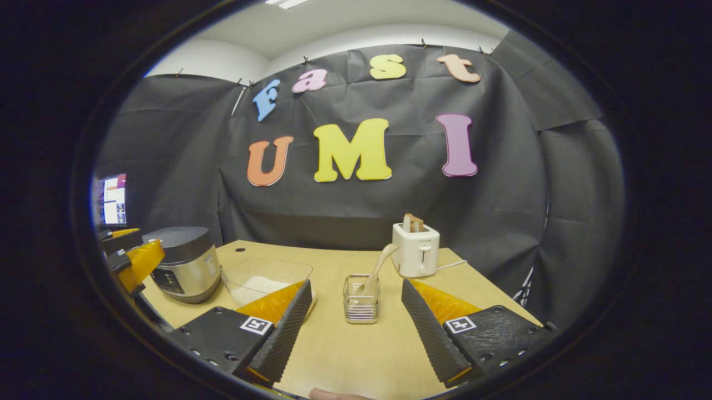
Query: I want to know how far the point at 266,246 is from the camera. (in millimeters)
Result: ~866 millimeters
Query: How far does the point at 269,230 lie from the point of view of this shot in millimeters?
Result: ~933 millimeters
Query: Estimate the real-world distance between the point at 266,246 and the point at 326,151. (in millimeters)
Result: ~618 millimeters
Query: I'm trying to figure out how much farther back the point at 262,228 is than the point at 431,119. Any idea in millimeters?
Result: ~318 millimeters
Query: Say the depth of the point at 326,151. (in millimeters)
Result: ~796 millimeters
